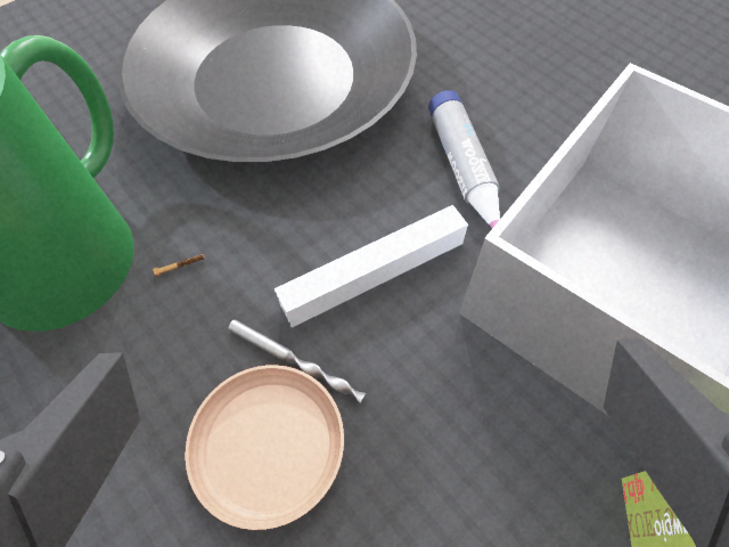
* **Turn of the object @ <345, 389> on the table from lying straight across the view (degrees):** 29 deg
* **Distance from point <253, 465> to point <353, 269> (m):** 0.095 m
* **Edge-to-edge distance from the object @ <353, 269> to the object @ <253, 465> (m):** 0.022 m
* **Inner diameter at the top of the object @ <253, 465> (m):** 0.062 m
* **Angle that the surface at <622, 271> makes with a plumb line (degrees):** 90 deg
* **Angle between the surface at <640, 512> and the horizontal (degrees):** 90 deg
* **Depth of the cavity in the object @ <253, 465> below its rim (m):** 0.008 m
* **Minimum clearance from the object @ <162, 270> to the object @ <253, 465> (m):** 0.069 m
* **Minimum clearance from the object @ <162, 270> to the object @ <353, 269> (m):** 0.048 m
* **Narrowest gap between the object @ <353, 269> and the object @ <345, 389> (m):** 0.011 m
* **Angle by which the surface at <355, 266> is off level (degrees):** 0 deg
